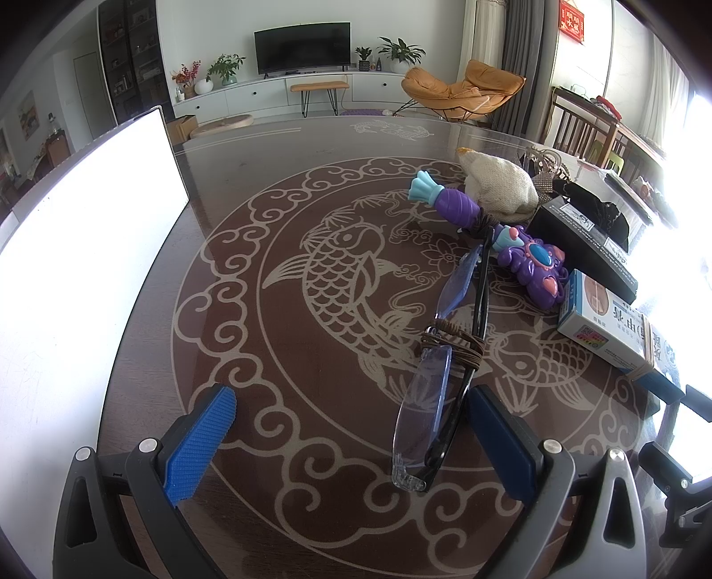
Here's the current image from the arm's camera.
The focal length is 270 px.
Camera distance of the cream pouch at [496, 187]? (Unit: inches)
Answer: I'd estimate 6.6 inches.
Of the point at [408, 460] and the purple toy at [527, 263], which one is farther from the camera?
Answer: The farther one is the purple toy at [527, 263].
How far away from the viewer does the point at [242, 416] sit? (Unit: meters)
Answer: Looks like 0.108 meters.
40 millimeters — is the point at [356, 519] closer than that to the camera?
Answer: no
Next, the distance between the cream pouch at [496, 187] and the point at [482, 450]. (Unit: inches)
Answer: I'd say 6.9 inches.
